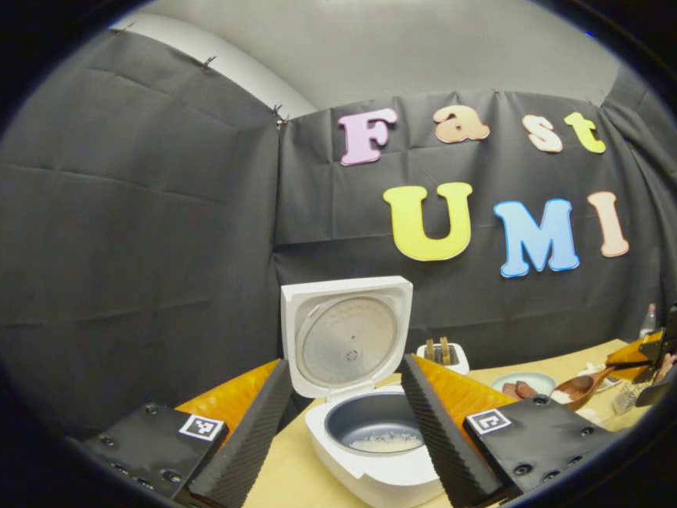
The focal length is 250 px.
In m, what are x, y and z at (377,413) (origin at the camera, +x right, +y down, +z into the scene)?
(0.087, 0.403, 0.439)

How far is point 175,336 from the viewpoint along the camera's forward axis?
647 millimetres

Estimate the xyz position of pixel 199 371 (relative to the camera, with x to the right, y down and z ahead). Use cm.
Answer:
(-49.9, 48.1, 69.5)

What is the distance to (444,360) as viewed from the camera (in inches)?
22.61

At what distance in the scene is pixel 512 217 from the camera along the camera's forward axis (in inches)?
30.65

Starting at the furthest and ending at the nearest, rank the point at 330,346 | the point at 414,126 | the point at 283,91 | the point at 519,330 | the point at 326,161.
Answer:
the point at 283,91, the point at 326,161, the point at 414,126, the point at 519,330, the point at 330,346

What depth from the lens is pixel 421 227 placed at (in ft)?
3.048

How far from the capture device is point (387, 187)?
1020mm

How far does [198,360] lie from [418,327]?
83.8 cm

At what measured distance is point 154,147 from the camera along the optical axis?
60.0 cm

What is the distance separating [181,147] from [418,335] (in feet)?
4.044

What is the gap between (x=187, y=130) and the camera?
72.8 cm

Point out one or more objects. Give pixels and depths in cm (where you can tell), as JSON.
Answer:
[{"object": "black cloth wall", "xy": [136, 241], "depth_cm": 56.5}, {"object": "white rice cooker", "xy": [376, 451]}]

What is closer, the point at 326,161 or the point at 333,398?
the point at 333,398

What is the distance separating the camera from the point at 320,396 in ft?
1.429

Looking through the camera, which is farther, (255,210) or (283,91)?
(283,91)

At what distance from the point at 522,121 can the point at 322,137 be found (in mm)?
1048

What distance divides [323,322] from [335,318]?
24 millimetres
